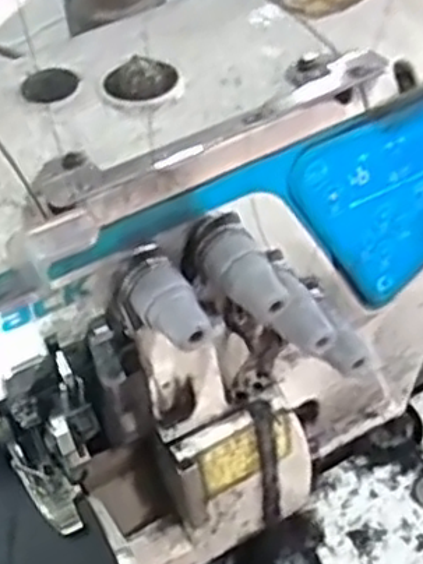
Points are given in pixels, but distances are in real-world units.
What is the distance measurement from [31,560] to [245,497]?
120 millimetres

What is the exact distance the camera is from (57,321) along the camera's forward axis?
328mm

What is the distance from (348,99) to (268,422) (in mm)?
148

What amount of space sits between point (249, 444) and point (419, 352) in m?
0.139

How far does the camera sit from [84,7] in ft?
1.472

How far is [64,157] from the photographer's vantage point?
31.7 centimetres

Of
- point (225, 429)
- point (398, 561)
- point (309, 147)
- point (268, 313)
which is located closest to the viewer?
point (268, 313)

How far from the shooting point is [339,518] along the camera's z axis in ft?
1.549

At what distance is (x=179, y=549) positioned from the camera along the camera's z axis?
16.64 inches

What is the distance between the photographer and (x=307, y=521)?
47.1cm

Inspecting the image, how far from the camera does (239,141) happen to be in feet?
1.080

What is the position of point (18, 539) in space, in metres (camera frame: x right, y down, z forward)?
(-0.083, 0.111, 0.353)

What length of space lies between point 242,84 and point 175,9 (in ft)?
0.207

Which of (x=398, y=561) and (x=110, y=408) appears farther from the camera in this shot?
(x=398, y=561)

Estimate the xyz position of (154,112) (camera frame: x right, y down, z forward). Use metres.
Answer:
(-0.023, -0.066, 0.339)

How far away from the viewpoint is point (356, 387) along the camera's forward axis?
1.572 ft

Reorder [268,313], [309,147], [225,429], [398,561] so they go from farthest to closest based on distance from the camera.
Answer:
[398,561]
[225,429]
[309,147]
[268,313]

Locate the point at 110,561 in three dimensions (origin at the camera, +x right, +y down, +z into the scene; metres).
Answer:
(-0.043, 0.119, 0.349)

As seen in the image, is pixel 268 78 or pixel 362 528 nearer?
pixel 268 78

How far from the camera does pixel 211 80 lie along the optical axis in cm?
35.1

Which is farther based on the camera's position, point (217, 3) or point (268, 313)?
point (217, 3)

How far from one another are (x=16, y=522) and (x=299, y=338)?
0.146 m

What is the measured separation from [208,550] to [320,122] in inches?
8.83
